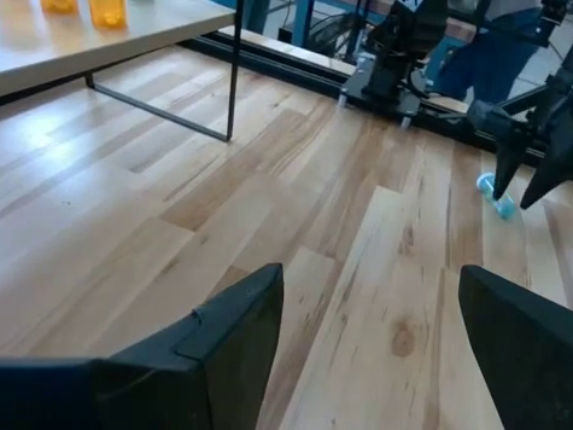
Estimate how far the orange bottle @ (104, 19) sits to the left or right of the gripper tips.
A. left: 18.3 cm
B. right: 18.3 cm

A

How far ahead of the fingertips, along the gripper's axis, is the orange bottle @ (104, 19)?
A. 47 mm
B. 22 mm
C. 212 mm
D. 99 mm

C

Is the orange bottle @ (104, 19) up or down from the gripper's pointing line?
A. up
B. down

A

